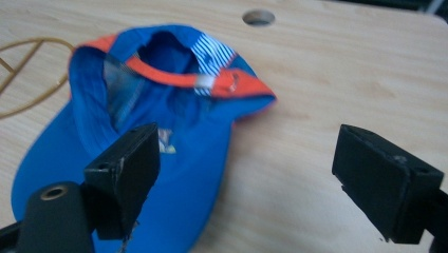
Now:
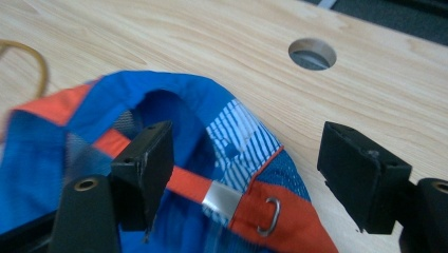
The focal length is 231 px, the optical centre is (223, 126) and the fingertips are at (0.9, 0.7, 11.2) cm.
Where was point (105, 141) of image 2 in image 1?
[131, 61]
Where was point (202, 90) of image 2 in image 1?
[185, 32]
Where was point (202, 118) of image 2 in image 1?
[187, 46]
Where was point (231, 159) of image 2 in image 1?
[208, 64]
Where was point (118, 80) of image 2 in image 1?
[134, 31]
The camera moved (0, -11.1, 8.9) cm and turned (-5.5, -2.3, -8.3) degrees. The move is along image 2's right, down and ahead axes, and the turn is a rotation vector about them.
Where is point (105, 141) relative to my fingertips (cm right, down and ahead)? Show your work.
Match in image 1: (131, 61)
Lens distortion: small
Without the rotation = (131, 61) rotated by (5.5, 2.3, 8.3) degrees = (151, 25)
Parallax in y = 25 − 141 = -116 px
Pixels from centre = 25 − 126 = -101 px
Depth = (focal length × move down − pixels from centre × move ahead) ÷ parallax = (231 × (-11.1) − (-101) × 8.9) ÷ (-116) = (-2564.1 − (-898.9)) ÷ (-116) = -1665.2 ÷ (-116) = 14.4 cm
Right of the camera = (x − centre x) × depth ÷ focal length = (105 − 223) × 14.4 ÷ 231 = -7.4 cm
Down from the camera = (y − centre y) × depth ÷ focal length = (141 − 126) × 14.4 ÷ 231 = 0.9 cm
Offset = (right, down, depth) − fingertips = (-7.4, 0.9, 14.4) − (0.9, 0.7, 11.2) = (-8.3, 0.2, 3.2) cm
Between the fingers? no
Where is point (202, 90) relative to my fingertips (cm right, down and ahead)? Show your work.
Match in image 1: (185, 32)
Lens distortion: small
Without the rotation = (185, 32) rotated by (5.5, 2.3, 8.3) degrees = (209, 1)
Parallax in y = 1 − 90 = -89 px
Pixels from centre = 1 − 126 = -125 px
Depth = (focal length × move down − pixels from centre × move ahead) ÷ parallax = (231 × (-11.1) − (-125) × 8.9) ÷ (-89) = (-2564.1 − (-1112.5)) ÷ (-89) = -1451.6 ÷ (-89) = 16.3 cm
Right of the camera = (x − centre x) × depth ÷ focal length = (202 − 223) × 16.3 ÷ 231 = -1.5 cm
Down from the camera = (y − centre y) × depth ÷ focal length = (90 − 126) × 16.3 ÷ 231 = -2.5 cm
Offset = (right, down, depth) − fingertips = (-1.5, -2.5, 16.3) − (0.9, 0.7, 11.2) = (-2.4, -3.2, 5.1) cm
Between the fingers? no
